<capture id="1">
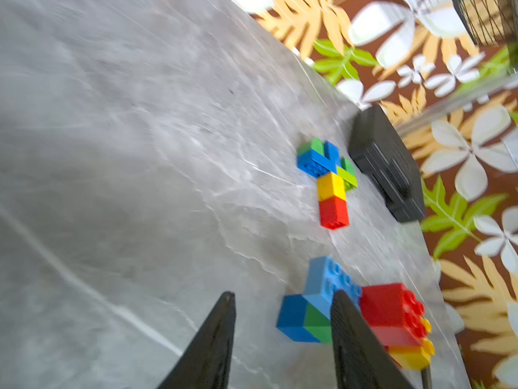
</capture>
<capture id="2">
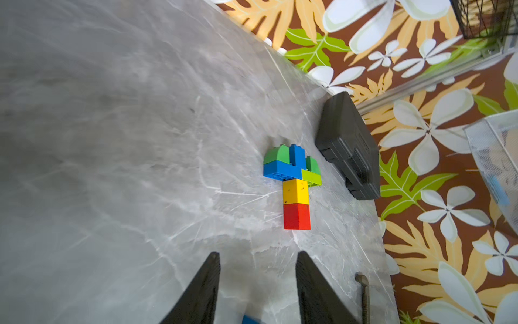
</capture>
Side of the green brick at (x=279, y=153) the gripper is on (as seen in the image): left
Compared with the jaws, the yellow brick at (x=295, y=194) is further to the right in the image.
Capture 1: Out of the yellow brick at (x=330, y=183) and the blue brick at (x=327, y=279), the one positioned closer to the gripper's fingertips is the blue brick.
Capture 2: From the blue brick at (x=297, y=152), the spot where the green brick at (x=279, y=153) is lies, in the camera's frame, 4 cm to the left, 0 cm down and 3 cm back.
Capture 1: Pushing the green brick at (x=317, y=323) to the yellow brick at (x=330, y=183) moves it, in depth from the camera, farther
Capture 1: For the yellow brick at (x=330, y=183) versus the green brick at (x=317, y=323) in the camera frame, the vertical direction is up.
